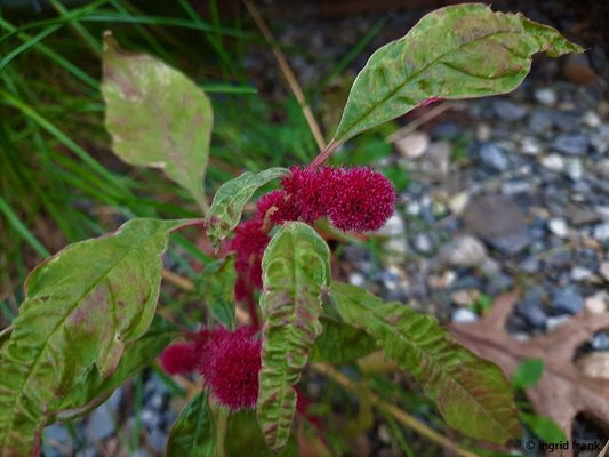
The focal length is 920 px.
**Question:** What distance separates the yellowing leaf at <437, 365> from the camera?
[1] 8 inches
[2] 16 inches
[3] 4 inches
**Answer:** [2]

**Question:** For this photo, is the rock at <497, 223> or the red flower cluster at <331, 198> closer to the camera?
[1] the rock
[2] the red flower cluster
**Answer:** [2]

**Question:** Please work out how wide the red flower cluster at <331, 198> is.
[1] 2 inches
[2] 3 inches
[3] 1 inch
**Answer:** [3]

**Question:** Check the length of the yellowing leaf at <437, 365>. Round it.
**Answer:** 4 inches

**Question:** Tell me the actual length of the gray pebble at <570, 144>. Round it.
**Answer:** 1 inch

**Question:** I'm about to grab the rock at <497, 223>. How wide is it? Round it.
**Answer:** 1 inch

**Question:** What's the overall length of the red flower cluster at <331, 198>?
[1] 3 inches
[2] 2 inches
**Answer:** [2]

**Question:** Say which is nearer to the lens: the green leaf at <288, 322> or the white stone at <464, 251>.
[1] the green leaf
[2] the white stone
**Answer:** [1]

